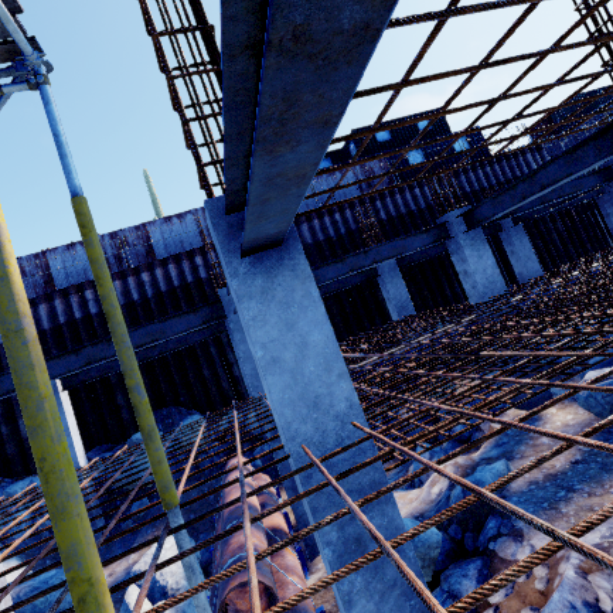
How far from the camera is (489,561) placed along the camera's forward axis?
550 cm

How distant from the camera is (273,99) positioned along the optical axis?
50.6 inches

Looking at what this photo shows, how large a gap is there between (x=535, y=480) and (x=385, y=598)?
4.12 metres

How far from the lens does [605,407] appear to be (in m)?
7.08

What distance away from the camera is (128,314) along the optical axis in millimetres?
17431

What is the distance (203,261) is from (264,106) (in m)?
17.3

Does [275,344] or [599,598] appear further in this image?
[599,598]

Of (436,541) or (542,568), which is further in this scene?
(436,541)

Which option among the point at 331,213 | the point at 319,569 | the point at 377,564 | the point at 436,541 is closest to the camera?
the point at 377,564

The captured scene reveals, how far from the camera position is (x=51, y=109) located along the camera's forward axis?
305 centimetres

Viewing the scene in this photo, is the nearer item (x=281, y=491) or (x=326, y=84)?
(x=326, y=84)

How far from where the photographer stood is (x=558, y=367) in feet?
9.60

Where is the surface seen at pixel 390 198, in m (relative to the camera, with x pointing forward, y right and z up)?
(19.63, 3.79, 4.91)

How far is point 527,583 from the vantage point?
4.96 m

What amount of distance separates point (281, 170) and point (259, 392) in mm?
6623

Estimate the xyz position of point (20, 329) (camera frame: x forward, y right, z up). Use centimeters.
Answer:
(152, -89, -6)

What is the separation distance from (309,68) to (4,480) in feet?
60.6

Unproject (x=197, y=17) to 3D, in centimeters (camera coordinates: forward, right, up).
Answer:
(401, -102, 272)

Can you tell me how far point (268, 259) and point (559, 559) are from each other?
438 cm

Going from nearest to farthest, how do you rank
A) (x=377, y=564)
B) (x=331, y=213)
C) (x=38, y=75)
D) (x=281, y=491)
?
(x=38, y=75) → (x=377, y=564) → (x=281, y=491) → (x=331, y=213)

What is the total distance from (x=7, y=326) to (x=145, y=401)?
61.6 inches

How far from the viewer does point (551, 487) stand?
620cm

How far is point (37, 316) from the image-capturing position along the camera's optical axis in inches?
671
